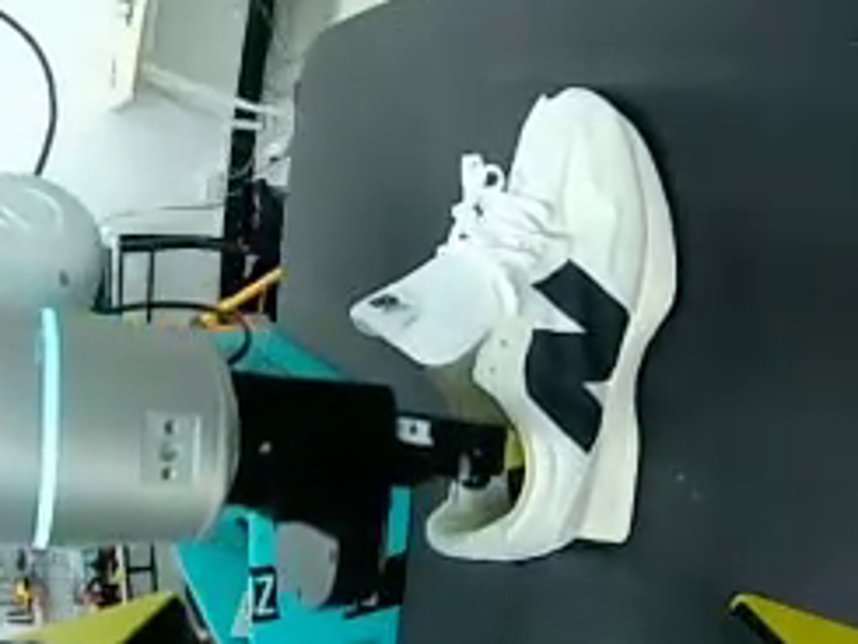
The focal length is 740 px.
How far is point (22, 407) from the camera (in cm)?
23.0
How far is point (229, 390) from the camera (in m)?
0.286
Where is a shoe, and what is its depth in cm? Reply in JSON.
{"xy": [551, 281], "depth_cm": 40.9}
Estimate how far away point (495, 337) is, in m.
0.393
